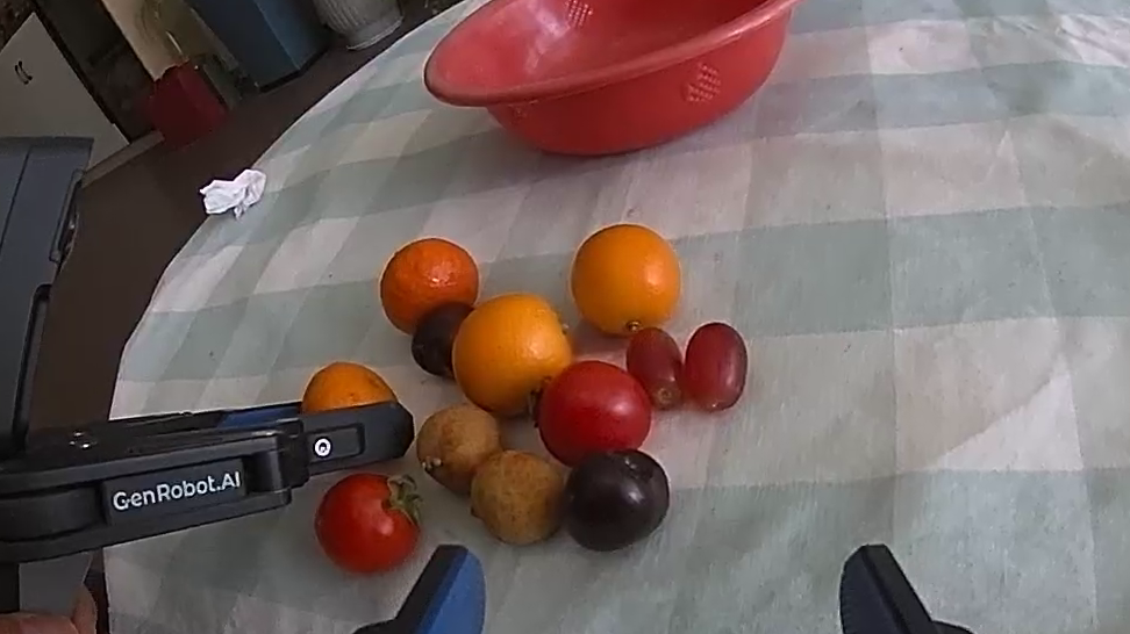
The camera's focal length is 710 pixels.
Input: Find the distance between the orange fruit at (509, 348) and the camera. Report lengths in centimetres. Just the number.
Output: 21.7
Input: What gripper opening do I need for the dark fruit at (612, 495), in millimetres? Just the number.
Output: 27
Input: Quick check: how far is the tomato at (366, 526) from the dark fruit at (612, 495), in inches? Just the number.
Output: 3.1
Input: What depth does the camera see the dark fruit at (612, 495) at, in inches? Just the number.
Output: 7.1
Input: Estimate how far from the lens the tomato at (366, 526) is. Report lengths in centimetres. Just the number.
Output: 19.8
